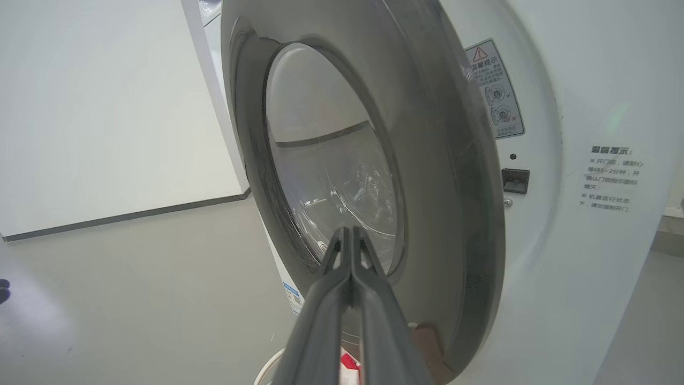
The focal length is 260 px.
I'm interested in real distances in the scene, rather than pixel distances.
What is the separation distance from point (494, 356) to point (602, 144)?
263mm

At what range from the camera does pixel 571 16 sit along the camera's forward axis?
0.518 feet

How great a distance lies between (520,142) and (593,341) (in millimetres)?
193

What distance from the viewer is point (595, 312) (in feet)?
0.710

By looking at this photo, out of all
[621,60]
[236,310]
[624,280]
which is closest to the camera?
[621,60]

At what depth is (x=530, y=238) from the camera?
24.5 centimetres

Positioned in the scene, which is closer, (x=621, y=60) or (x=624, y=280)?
(x=621, y=60)

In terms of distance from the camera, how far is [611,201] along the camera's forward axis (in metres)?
0.180

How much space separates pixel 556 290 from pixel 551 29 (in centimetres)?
21.3

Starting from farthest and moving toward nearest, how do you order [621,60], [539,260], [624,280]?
[539,260] → [624,280] → [621,60]

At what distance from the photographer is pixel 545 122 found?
203 mm

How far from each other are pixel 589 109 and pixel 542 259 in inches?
5.21

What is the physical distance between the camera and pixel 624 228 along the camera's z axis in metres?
0.180

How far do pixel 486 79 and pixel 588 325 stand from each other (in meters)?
0.237

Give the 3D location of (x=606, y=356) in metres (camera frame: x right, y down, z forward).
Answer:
(0.243, 0.131, 0.224)

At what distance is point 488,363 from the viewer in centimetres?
32.6

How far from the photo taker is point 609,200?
0.593 feet

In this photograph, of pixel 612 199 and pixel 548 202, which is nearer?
pixel 612 199

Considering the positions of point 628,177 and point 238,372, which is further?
point 238,372

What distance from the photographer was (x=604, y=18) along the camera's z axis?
5.74 inches

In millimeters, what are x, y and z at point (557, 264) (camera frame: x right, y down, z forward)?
(192, 46, 226)

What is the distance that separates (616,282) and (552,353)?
111 millimetres

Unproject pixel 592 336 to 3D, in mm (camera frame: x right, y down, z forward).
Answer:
(229, 112, 225)
